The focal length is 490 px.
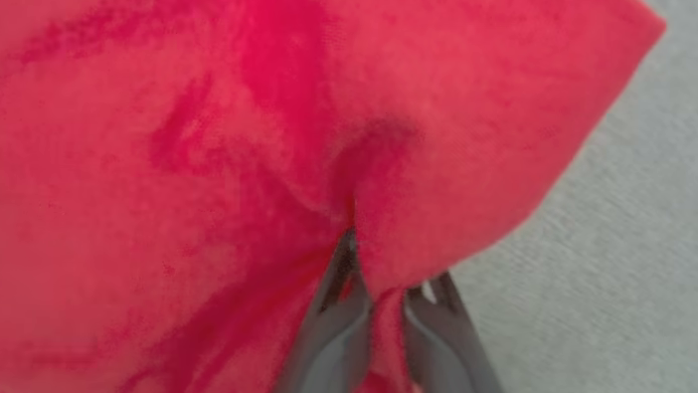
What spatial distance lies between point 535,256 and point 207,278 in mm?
118

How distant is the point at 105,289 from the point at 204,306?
27 millimetres

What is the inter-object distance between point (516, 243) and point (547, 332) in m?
0.038

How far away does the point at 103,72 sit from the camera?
14.4cm

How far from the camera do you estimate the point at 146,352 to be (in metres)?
0.142

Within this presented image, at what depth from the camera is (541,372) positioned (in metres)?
0.180

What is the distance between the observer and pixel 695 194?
0.685ft

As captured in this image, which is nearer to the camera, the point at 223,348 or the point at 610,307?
the point at 223,348

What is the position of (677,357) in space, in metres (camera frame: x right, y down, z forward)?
(0.145, 0.071, 0.201)

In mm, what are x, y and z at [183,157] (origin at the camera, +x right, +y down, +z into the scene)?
(-50, -12, 151)

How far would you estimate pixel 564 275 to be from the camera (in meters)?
0.185

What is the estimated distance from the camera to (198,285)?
14.9 centimetres

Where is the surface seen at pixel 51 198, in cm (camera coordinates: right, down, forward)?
(-8.2, 0.1, 13.8)

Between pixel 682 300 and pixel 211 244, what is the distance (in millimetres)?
199

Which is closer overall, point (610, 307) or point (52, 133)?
point (52, 133)

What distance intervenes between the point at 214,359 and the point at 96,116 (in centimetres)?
7.9

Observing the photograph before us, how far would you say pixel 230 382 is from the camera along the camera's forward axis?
0.472 feet

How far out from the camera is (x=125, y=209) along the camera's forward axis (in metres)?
0.143

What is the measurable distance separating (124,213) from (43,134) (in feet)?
0.097

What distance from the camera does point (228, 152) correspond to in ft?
0.488
